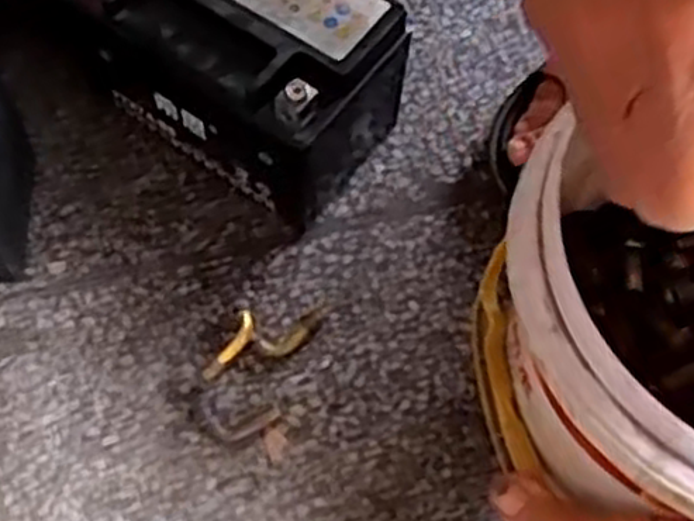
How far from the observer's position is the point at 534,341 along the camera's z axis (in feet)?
1.036

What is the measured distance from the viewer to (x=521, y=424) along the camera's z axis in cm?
39.8

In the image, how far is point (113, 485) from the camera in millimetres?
434

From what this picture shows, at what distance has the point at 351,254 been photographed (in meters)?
0.490

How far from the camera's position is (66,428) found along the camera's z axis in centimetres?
44.3

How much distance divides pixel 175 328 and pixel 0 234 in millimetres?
94

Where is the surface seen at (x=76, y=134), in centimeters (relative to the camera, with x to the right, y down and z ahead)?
(-14.8, -6.9, 51.5)

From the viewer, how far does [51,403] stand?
448 mm

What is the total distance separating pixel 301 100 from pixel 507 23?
192 mm

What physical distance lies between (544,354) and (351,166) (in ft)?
0.725

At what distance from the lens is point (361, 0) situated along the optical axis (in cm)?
44.0

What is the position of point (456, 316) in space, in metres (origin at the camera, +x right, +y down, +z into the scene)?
(0.051, 0.026, 0.478)

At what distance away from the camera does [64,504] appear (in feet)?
1.408

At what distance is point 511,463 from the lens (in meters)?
0.397

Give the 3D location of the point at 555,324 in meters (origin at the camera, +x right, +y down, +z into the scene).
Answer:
(0.063, 0.019, 0.309)

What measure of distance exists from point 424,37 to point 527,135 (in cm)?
10.2
